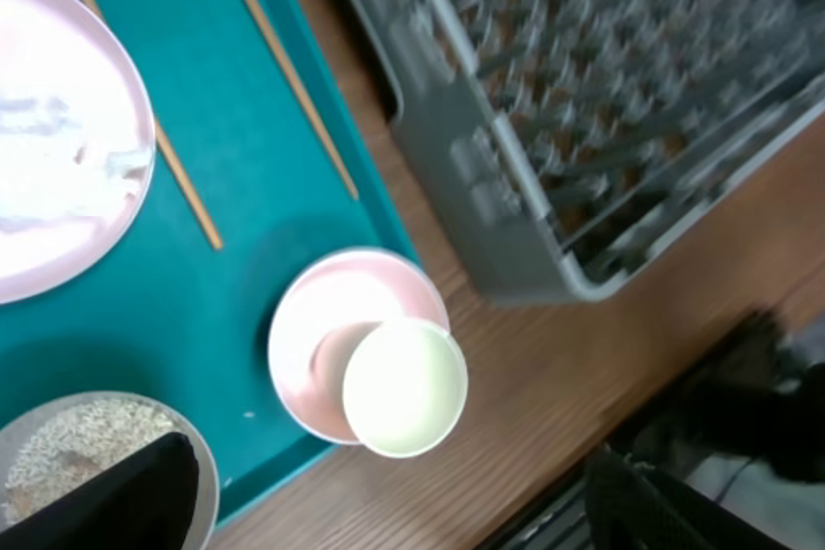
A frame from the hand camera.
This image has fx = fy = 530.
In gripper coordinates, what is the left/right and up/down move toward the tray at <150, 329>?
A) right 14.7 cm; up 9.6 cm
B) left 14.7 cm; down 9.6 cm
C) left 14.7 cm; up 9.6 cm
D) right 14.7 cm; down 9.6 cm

B)

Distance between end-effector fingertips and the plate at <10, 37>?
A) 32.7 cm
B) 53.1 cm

A)

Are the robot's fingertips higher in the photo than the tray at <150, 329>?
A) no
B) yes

A)

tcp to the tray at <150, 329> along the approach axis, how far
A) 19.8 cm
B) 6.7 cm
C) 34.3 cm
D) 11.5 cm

A)

